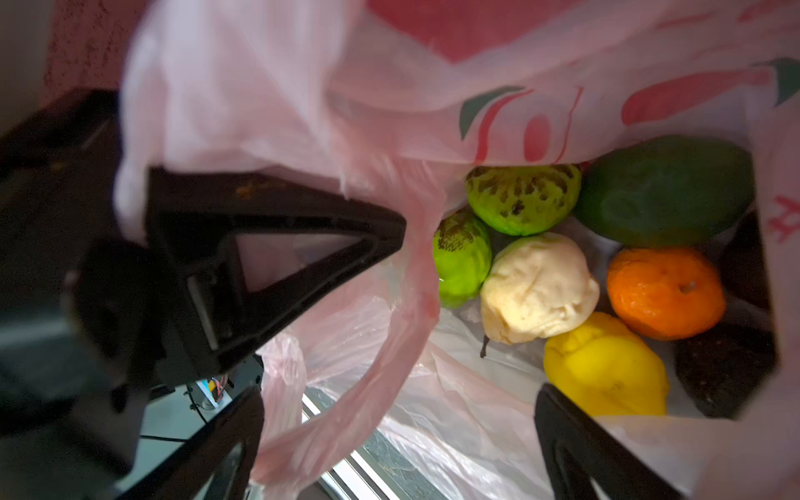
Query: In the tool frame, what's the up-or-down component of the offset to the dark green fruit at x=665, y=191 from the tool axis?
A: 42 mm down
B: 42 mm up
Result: B
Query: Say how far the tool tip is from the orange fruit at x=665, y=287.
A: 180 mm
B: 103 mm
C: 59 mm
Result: A
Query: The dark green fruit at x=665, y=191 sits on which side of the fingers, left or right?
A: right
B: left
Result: A
